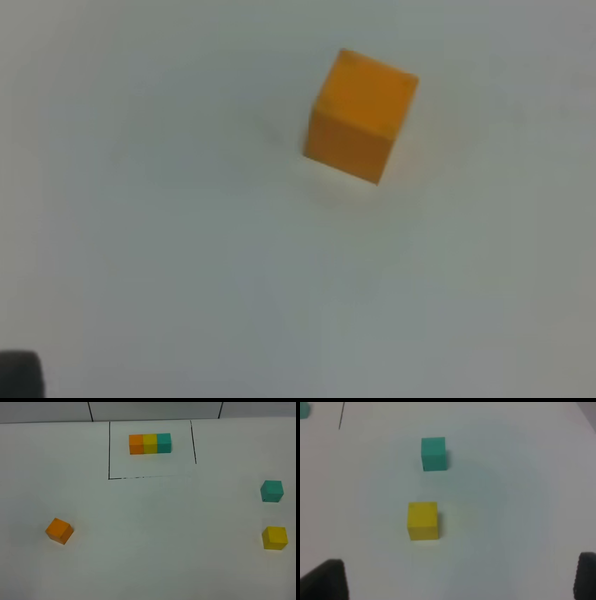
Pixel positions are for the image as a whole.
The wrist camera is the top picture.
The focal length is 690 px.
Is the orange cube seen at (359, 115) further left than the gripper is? nope
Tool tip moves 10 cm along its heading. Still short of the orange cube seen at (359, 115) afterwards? yep
